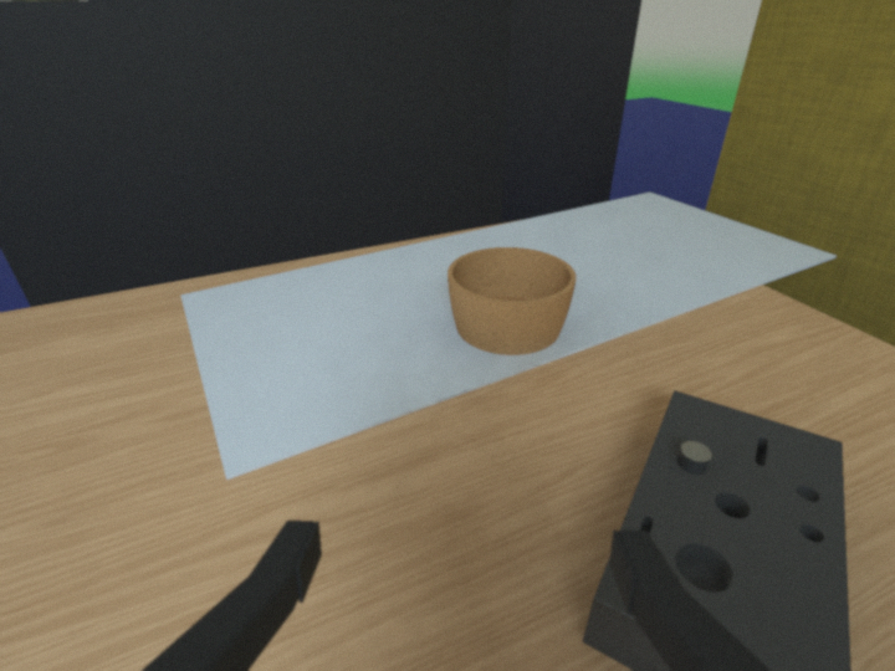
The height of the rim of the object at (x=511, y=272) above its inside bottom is 4.6 cm.
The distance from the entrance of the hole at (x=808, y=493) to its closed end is 0.4 cm.
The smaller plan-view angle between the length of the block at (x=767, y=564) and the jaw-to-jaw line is 61 deg.
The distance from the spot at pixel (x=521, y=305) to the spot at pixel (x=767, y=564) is 21.7 cm.
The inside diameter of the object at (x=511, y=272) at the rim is 9.7 cm.
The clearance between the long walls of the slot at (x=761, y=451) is 0.5 cm.
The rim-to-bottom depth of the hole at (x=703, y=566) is 1.0 cm.
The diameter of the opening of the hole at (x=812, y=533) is 1.0 cm.
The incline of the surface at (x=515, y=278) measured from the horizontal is 81 deg.
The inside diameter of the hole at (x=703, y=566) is 2.3 cm.
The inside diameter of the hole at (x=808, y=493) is 1.0 cm.
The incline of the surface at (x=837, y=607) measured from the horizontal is 0 deg.
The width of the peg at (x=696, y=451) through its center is 1.5 cm.
